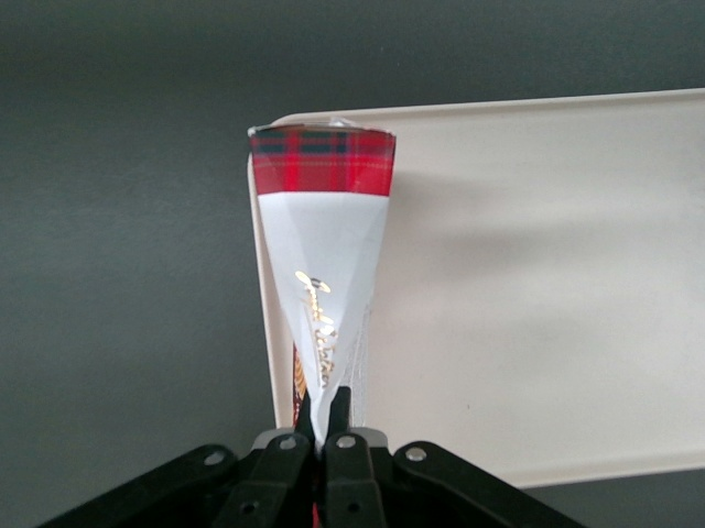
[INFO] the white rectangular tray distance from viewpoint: 29 cm
